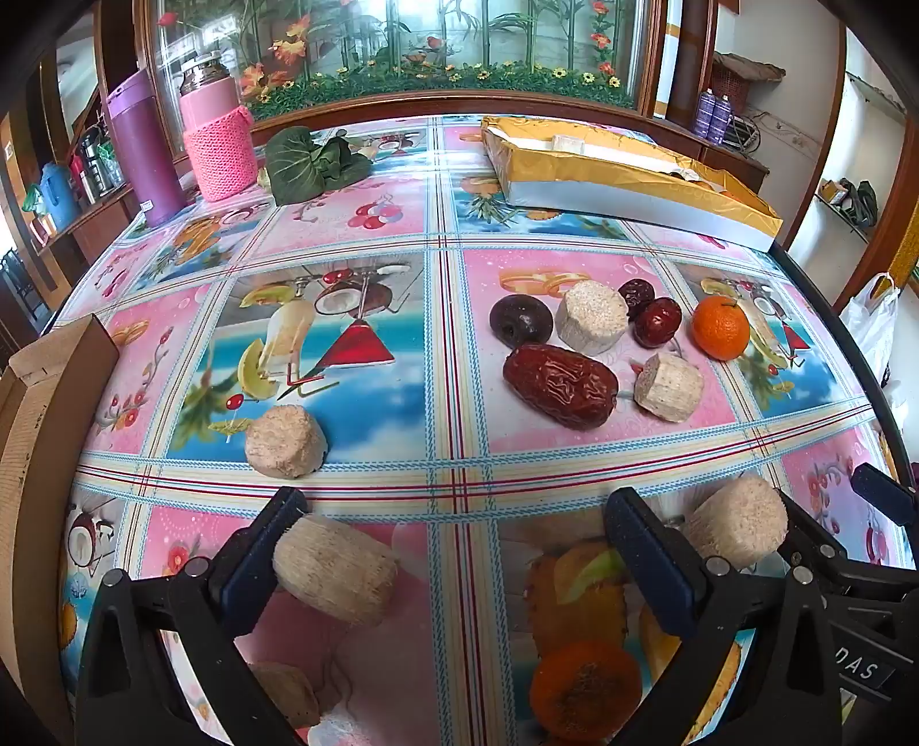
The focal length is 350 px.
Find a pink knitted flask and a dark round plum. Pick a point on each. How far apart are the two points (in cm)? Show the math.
Pink knitted flask: at (215, 138), depth ≈ 23.8 cm
Dark round plum: at (518, 320), depth ≈ 14.2 cm
Difference in the image plane ≈ 37.2 cm
Depth difference = 23.8 - 14.2 = 9.6 cm
Total distance = √(difference in the image plane² + depth difference²) = √(37.2² + 9.6²) = 38.4 cm
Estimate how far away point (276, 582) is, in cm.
7.9
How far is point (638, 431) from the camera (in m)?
0.130
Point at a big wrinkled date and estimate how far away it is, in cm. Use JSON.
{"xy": [560, 385], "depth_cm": 11.9}
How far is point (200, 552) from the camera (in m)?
0.097
